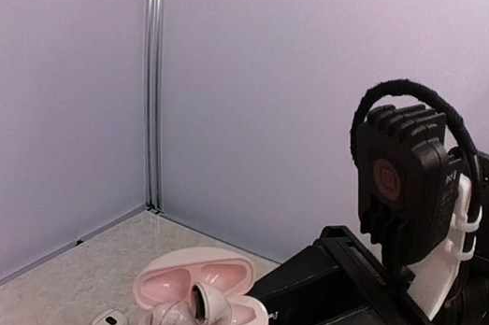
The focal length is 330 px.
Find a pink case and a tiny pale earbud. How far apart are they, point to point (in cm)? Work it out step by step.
Pink case: pixel (165, 280), depth: about 12.1 cm
Tiny pale earbud: pixel (211, 305), depth: about 10.5 cm
Difference across the image: about 1.8 cm
Depth difference = 12.1 - 10.5 = 1.6 cm
Distance = sqrt(difference across the image^2 + depth difference^2) = sqrt(1.8^2 + 1.6^2) = 2.4 cm
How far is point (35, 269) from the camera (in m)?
0.57
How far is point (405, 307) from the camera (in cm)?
12.1
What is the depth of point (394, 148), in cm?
9.1
